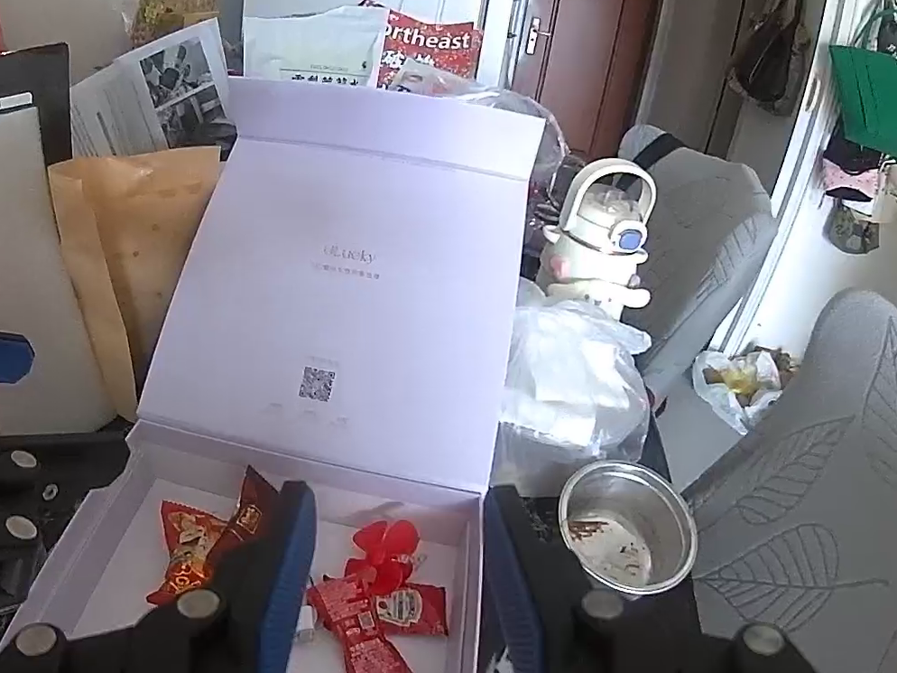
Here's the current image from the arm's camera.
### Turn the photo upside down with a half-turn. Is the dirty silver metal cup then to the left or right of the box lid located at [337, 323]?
Left.

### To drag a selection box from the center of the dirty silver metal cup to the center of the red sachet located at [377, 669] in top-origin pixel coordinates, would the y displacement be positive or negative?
Positive.

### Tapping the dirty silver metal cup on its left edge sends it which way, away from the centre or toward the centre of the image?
Away from the centre.

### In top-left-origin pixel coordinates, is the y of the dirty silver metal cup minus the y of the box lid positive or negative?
Positive.

